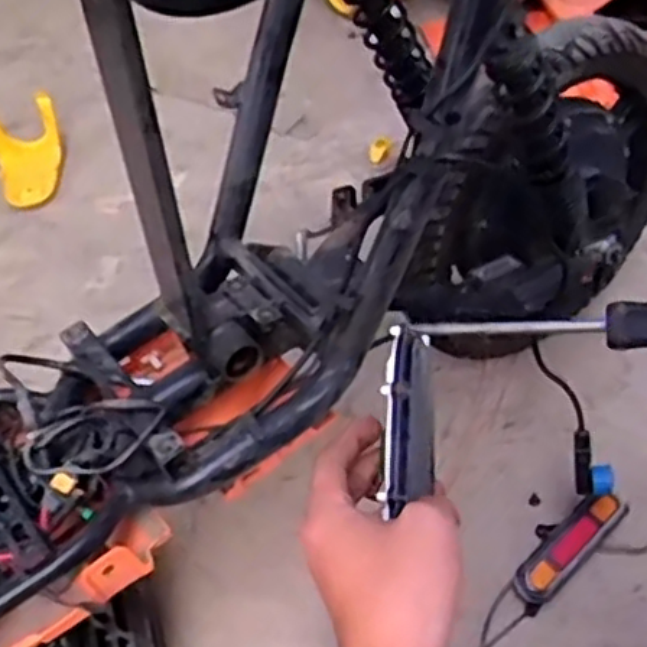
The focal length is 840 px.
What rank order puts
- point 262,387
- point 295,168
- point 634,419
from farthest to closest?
point 295,168, point 634,419, point 262,387

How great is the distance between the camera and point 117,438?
693 millimetres

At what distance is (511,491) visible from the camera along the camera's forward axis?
36.93 inches

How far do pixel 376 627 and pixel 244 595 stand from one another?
2.153 feet

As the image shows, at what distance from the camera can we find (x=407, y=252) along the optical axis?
0.656m

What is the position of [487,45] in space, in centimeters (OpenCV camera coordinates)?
(11.7, -19.4, 60.9)

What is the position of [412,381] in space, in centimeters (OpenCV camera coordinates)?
(4.5, 3.0, 42.3)

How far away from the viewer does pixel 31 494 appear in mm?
697

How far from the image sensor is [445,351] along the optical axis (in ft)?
3.277

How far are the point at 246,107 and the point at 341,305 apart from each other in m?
0.222

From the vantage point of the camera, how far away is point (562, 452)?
99.1 cm

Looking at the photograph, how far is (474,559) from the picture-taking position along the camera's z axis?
0.868 metres

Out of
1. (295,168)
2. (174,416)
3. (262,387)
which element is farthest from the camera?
(295,168)

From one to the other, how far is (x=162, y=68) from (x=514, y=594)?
1249 millimetres

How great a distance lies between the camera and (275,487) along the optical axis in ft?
3.291

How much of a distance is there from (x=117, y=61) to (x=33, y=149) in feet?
3.098

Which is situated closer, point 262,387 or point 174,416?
point 174,416

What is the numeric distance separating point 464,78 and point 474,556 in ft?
1.650

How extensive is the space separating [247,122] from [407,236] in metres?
0.229

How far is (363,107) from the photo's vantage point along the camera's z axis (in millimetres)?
1479

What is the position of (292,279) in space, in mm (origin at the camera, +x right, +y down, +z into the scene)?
(-28, -40, 806)

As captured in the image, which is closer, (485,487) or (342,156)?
(485,487)

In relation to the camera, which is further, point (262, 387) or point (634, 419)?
point (634, 419)
